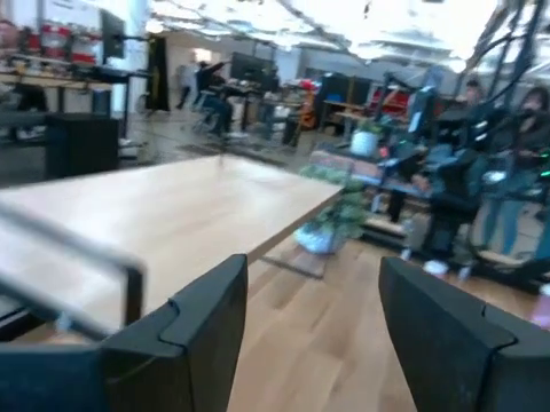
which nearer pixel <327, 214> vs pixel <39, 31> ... Pixel <327, 214>
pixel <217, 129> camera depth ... 4.54 metres
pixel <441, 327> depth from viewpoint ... 0.07 metres
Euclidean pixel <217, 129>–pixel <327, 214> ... 4.12 metres
